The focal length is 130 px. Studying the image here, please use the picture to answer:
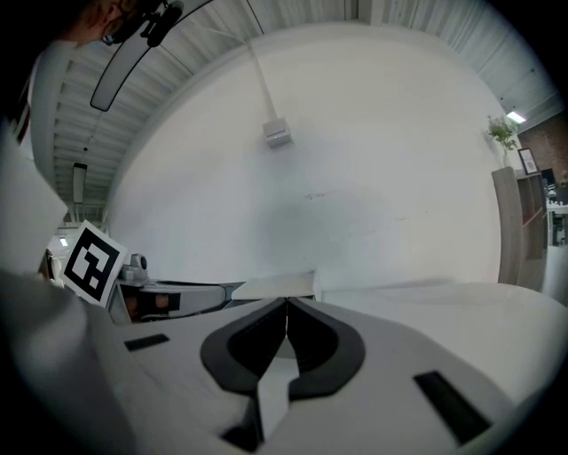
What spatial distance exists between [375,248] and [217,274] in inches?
24.03

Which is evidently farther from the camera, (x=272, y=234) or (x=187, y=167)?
(x=187, y=167)

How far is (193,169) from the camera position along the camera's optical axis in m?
0.556

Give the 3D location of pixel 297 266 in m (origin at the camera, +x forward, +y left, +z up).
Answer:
(0.436, -0.040, -0.126)

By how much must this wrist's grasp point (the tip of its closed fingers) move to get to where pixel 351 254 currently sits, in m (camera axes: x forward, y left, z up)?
(0.283, -0.214, -0.029)

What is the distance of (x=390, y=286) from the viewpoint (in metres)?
0.353

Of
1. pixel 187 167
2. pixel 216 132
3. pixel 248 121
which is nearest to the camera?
pixel 248 121

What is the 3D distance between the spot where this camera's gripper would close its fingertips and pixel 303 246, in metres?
0.329

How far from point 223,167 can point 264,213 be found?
11.16 inches

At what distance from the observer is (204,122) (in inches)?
21.39

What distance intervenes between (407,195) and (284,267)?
0.476 m

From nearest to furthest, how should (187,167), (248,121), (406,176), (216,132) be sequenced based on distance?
(406,176) → (248,121) → (216,132) → (187,167)

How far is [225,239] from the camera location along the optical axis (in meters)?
0.509

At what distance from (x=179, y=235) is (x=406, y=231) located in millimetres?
967

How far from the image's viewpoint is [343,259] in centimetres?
39.7

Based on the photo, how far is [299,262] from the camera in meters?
0.434

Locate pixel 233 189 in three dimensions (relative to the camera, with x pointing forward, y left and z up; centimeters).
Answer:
(49.3, 20.2, 15.1)

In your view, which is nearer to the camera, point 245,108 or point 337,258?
point 337,258

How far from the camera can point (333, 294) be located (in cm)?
38.6

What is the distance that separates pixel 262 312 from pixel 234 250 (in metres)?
0.458

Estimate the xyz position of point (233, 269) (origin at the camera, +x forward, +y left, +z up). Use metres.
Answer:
(0.504, 0.207, -0.165)

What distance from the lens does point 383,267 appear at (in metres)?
0.361

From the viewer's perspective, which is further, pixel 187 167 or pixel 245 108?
pixel 187 167

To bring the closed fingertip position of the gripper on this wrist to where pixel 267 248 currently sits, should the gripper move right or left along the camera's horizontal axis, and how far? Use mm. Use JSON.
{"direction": "left", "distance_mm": 56}

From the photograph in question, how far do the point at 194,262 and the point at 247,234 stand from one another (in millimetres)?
341

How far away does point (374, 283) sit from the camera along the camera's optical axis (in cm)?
36.9

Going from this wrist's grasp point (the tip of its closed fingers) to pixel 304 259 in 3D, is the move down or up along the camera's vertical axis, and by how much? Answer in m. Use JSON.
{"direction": "down", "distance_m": 0.050}
